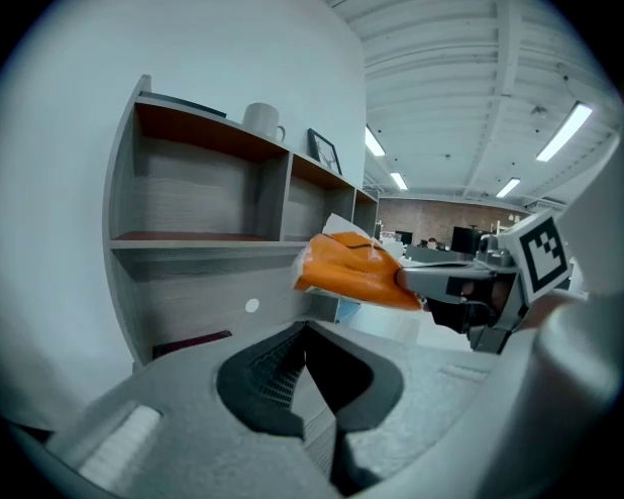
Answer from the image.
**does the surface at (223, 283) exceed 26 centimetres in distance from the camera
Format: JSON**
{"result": true}

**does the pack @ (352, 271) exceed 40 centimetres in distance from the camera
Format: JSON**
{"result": false}

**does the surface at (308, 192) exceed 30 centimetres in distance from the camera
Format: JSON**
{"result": true}

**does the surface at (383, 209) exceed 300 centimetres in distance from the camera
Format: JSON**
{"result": true}

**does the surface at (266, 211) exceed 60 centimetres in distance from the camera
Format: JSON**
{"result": false}

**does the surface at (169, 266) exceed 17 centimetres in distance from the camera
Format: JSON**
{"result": true}

